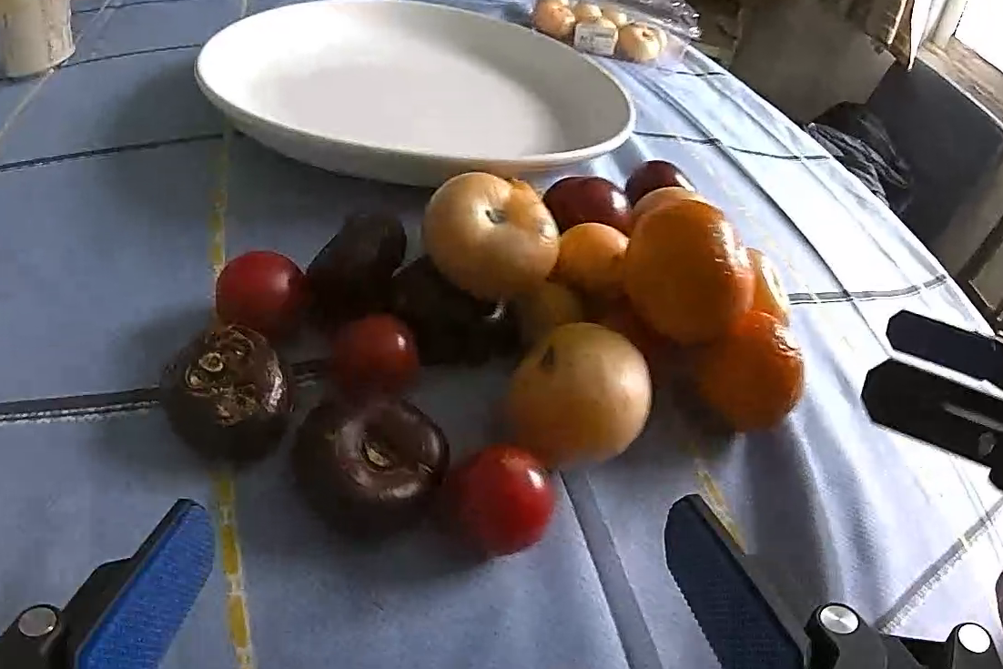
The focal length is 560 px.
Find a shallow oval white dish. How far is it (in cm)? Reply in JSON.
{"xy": [413, 89], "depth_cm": 33.6}
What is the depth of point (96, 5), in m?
0.428
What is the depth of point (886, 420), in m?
0.113
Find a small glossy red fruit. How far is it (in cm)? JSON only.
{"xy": [500, 499], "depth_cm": 13.7}
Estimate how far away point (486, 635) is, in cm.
13.6
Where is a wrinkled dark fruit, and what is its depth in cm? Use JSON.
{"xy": [227, 391], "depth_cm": 15.0}
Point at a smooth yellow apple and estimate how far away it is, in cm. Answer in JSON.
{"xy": [579, 394], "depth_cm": 15.0}
